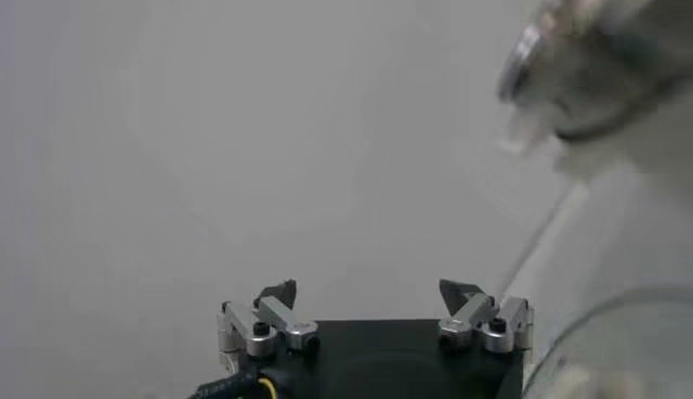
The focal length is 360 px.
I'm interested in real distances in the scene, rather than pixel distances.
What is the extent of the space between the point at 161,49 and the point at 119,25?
0.297ft

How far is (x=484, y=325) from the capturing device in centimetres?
16.4

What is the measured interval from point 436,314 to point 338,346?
1.773 ft

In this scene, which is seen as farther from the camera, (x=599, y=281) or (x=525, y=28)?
(x=525, y=28)

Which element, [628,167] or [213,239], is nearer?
[628,167]

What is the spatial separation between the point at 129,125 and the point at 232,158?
215mm

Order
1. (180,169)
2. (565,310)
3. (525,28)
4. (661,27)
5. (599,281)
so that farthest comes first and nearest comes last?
(180,169)
(525,28)
(565,310)
(599,281)
(661,27)

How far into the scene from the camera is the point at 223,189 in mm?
682

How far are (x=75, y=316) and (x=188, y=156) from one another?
0.430 m

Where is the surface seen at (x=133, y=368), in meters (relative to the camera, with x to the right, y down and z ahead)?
(-0.449, 0.342, 0.747)

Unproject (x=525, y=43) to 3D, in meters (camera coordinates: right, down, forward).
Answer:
(0.203, -0.183, 0.402)

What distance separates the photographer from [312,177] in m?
0.660

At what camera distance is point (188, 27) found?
25.74 inches

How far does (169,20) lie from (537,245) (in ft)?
2.515

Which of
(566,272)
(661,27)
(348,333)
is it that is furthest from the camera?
(566,272)

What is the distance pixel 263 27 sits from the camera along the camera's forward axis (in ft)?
2.104

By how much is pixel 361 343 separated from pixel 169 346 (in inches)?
28.29

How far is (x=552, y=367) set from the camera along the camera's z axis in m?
0.421

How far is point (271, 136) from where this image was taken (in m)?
0.661

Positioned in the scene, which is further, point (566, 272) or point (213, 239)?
point (213, 239)

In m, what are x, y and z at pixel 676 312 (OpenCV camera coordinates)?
(0.292, 0.095, 0.314)

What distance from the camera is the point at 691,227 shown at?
1.118 feet

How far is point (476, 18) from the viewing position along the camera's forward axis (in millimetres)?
599
